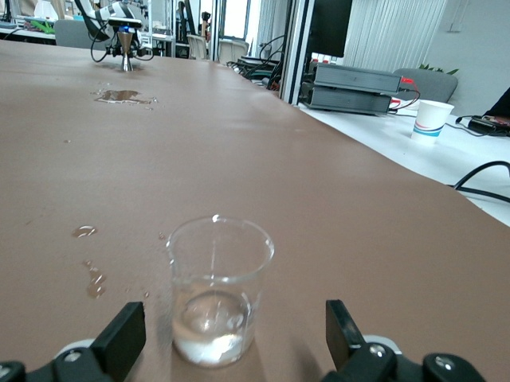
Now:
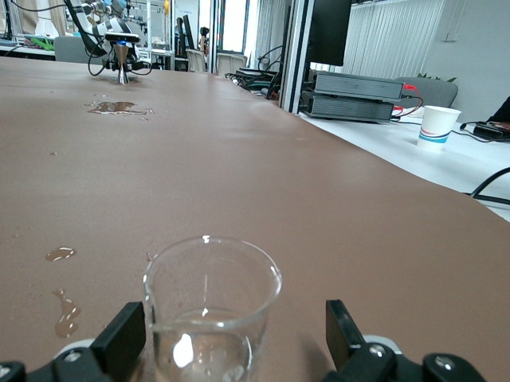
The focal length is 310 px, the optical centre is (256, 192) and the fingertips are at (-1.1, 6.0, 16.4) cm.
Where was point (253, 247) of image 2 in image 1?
[253, 225]
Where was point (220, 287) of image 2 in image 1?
[224, 262]
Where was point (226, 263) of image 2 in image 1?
[229, 240]
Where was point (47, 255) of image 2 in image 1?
[72, 232]
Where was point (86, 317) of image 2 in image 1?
[111, 282]
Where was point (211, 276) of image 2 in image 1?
[217, 252]
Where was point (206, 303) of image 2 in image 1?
[213, 271]
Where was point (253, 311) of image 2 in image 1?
[250, 272]
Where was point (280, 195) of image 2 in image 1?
[277, 184]
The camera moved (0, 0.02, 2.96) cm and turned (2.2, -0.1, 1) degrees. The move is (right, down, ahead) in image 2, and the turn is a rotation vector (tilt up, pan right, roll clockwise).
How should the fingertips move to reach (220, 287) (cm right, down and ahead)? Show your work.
In image 1: (224, 262)
Lens distortion: small
With the camera's turn undone = (224, 262) rotated by (-2.2, 0.1, -1) degrees = (226, 275)
Parallax in y = 275 - 287 = -12 px
Pixels from centre = 275 - 192 = 83 px
Depth = (focal length * move down - pixels from centre * move ahead) / parallax = (310 * 0.02 - 83 * 2.96) / (-12) = (6.2 - 245.68) / (-12) = -239.48 / (-12) = 20.0 cm
Right of the camera = (x - centre x) * depth / focal length = (220 - 256) * 20.0 / 310 = -2.3 cm
Down from the camera = (y - centre y) * depth / focal length = (287 - 192) * 20.0 / 310 = 6.1 cm
Offset = (right, down, depth) - fingertips = (-2.3, 6.1, 20.0) - (-1.1, 6.0, 16.4) = (-1.2, 0.1, 3.6) cm
Would closing now pinch that exact spot? no
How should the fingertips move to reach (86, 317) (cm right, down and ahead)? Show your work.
In image 1: (111, 282)
Lens distortion: small
With the camera's turn undone = (111, 282) rotated by (-2.2, 0.1, -1) degrees = (112, 298)
Parallax in x = 112 - 86 = 26 px
Pixels from centre = 112 - 256 = -144 px
Depth = (focal length * move right - pixels from centre * move ahead) / parallax = (310 * 0 - (-144) * 2.96) / 26 = (0 - (-426.24)) / 26 = 426.24 / 26 = 16.4 cm
Right of the camera = (x - centre x) * depth / focal length = (86 - 256) * 16.4 / 310 = -9.0 cm
Down from the camera = (y - centre y) * depth / focal length = (317 - 192) * 16.4 / 310 = 6.6 cm
Offset = (right, down, depth) - fingertips = (-9.0, 6.6, 16.4) - (-1.1, 6.0, 16.4) = (-7.9, 0.6, 0.0) cm
Would closing now pinch that exact spot? no
